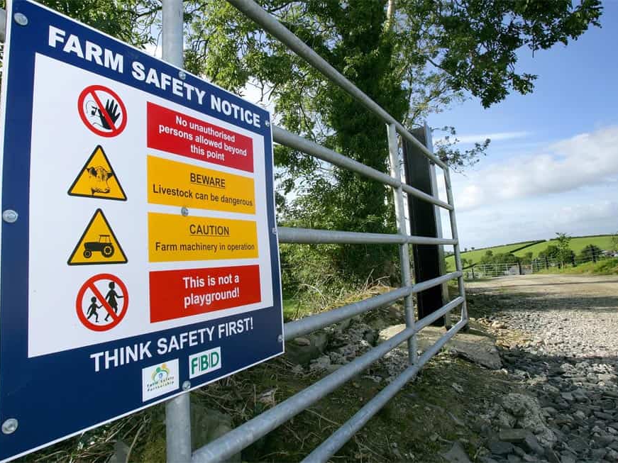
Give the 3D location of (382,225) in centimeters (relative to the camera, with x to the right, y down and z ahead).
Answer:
(131, -10, 687)

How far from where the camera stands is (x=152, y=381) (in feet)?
2.84

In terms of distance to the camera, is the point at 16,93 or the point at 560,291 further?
the point at 560,291

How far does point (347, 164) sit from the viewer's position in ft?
6.27

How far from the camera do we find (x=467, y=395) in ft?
9.00

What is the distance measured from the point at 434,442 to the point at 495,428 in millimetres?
554

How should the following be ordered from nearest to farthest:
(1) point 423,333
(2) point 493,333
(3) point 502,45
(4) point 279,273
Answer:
(4) point 279,273, (1) point 423,333, (2) point 493,333, (3) point 502,45

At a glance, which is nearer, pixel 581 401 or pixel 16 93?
pixel 16 93

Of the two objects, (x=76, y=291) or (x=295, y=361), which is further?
(x=295, y=361)

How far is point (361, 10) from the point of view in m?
7.43

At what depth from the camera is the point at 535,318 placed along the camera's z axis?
630cm

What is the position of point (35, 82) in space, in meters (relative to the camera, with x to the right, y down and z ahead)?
(-0.53, -0.29, 0.73)

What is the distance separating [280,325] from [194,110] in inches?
28.2

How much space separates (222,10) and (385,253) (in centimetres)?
548

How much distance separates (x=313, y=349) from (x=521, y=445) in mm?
1337

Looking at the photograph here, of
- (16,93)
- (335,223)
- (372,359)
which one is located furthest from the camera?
(335,223)

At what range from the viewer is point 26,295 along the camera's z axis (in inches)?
26.3

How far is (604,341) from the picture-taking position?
476 cm

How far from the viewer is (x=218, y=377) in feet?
3.34

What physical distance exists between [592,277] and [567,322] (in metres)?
12.2

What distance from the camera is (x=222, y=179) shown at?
1130 mm

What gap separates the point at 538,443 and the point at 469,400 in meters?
0.50

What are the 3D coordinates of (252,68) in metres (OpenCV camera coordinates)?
(-1.10, -3.15, 7.42)
